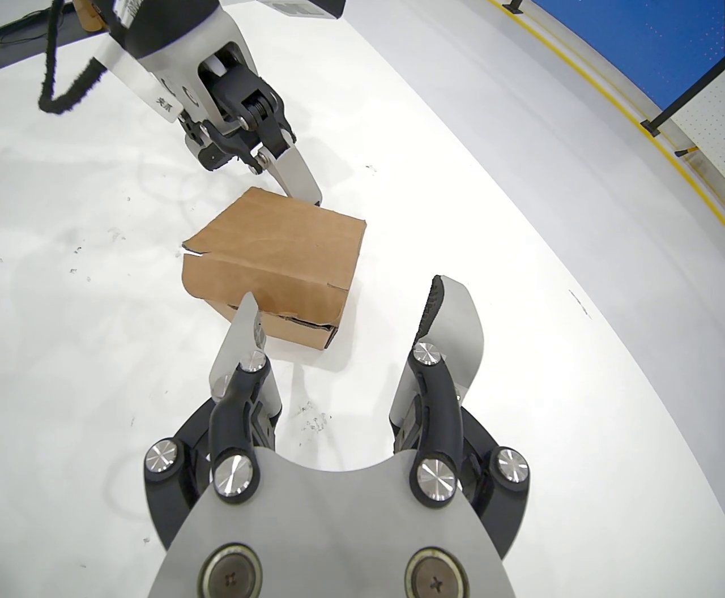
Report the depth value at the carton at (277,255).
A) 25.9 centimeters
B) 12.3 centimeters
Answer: B)
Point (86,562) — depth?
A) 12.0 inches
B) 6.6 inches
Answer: B)
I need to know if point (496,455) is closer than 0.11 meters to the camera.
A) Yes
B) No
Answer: A)
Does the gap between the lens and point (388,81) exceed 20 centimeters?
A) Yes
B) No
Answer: A)
